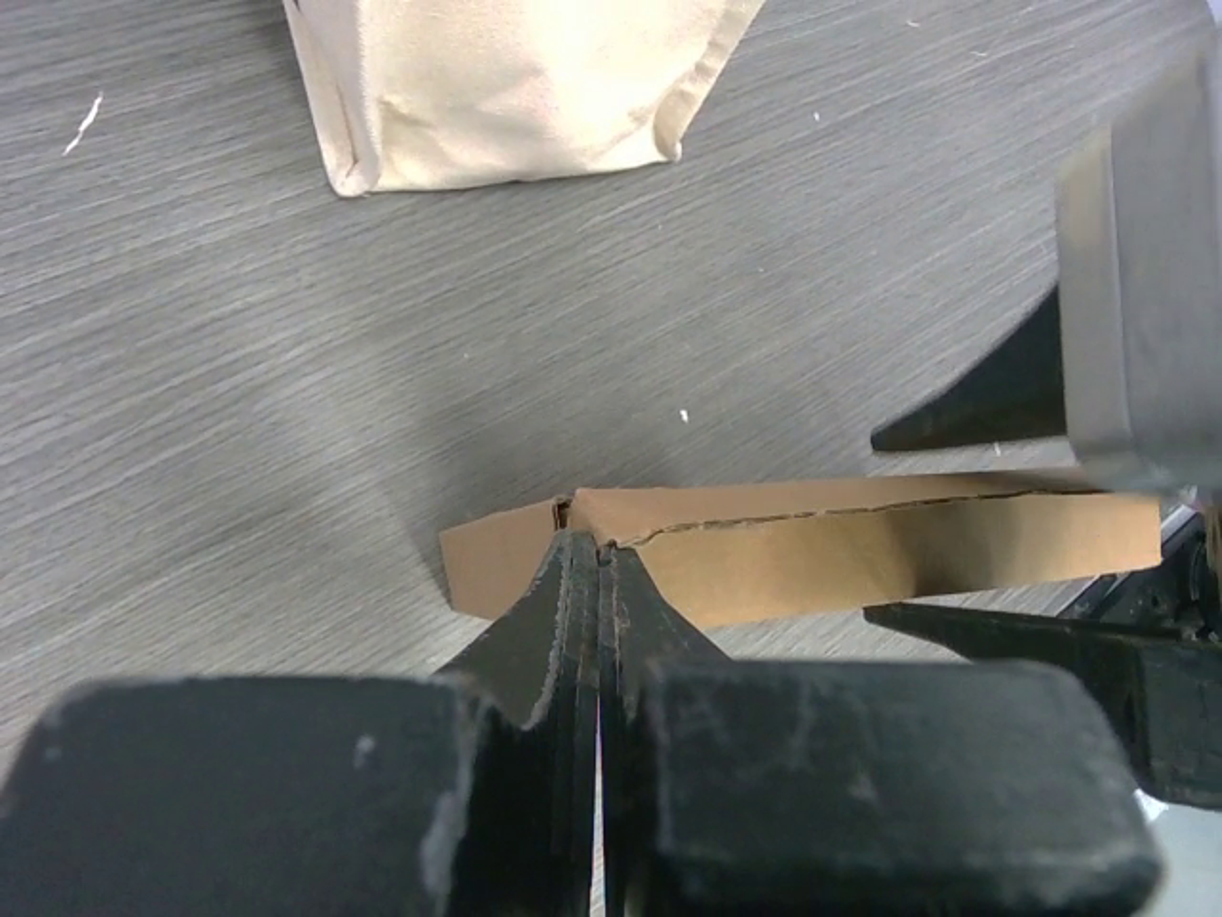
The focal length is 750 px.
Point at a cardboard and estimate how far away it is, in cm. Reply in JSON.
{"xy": [757, 553], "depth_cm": 17.1}
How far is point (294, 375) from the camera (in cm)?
26.6
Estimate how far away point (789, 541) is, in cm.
17.4
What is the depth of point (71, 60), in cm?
24.9
